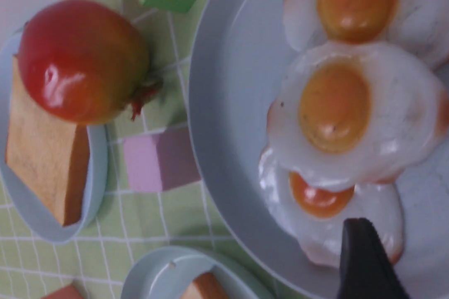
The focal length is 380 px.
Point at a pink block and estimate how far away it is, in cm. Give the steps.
Location: (157, 153)
Opposite edges: (153, 134), (167, 189)
Size in pixels = sqrt((167 - 153)**2 + (189 - 134)**2) = 57 px
Actual size ~ 3.6 cm
Distance from the camera = focal length * actual size / size in pixels = 380 * 3.6 / 57 = 24.0 cm
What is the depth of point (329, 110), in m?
0.179
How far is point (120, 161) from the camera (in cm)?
31.4
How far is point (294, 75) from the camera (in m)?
0.198
